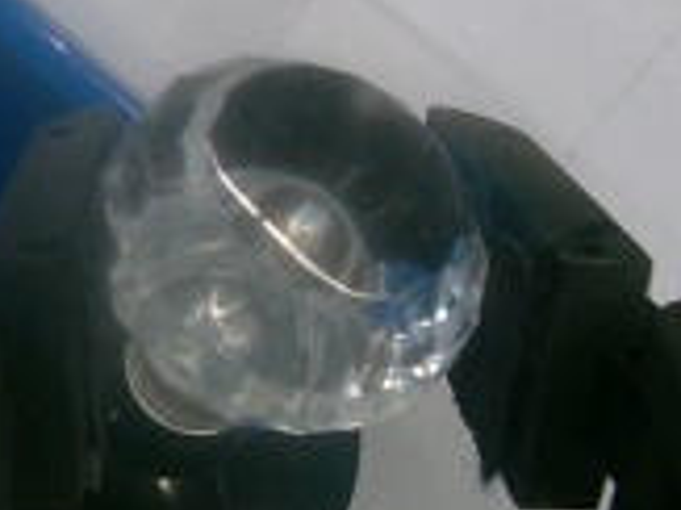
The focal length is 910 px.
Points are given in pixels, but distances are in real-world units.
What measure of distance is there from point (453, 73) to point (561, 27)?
3.6 cm

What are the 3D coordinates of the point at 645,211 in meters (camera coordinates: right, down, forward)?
(0.065, -0.010, 0.209)

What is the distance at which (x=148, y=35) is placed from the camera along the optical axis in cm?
19.2

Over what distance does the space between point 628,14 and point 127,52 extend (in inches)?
5.09

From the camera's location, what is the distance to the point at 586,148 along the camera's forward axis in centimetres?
21.3

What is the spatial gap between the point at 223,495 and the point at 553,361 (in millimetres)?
37

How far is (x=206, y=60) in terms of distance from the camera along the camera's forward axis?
0.634 ft

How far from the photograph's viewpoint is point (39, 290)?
72mm

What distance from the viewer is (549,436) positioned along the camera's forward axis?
84mm

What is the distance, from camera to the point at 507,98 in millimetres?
213

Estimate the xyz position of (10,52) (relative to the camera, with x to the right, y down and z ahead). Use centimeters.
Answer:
(-6.2, -3.8, 16.3)

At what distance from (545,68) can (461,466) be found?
0.100 meters

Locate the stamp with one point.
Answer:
(290, 240)

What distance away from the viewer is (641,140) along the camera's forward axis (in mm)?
219

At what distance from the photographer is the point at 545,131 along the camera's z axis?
0.696ft
